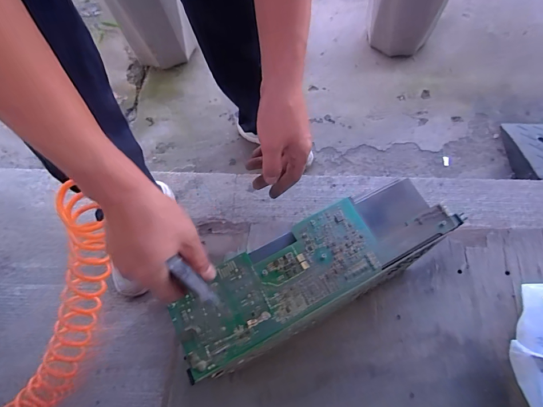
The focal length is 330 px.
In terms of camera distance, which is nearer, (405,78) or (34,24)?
(34,24)

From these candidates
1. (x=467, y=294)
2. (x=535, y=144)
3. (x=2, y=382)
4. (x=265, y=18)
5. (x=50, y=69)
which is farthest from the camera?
(x=535, y=144)

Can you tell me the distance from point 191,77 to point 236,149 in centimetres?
33.3

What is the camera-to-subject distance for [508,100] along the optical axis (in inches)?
43.97

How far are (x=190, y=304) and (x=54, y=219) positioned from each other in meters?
0.640

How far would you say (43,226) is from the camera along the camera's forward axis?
2.863ft

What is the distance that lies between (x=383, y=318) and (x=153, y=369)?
490 millimetres

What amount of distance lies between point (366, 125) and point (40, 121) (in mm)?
935

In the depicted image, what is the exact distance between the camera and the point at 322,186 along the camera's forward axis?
85.8 cm

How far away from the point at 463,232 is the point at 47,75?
0.710 m

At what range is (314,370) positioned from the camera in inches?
22.86

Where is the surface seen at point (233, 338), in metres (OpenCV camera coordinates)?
(-0.045, 0.165, 0.405)

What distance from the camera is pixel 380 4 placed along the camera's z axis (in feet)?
3.356

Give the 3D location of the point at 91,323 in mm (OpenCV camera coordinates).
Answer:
(-332, 224, 642)

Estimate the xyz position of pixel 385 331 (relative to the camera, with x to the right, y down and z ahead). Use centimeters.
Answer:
(21.5, 23.9, 59.6)

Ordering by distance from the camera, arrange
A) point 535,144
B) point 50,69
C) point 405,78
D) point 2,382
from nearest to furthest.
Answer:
point 50,69 → point 2,382 → point 535,144 → point 405,78

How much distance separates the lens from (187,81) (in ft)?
3.770

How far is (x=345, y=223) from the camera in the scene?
45.3 cm

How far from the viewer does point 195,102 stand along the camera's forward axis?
1.125 m

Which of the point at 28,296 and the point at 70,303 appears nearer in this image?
the point at 70,303

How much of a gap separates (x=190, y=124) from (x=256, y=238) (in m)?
0.581

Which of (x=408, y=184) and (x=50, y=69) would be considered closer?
(x=50, y=69)

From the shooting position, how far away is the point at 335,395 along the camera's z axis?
1.836ft
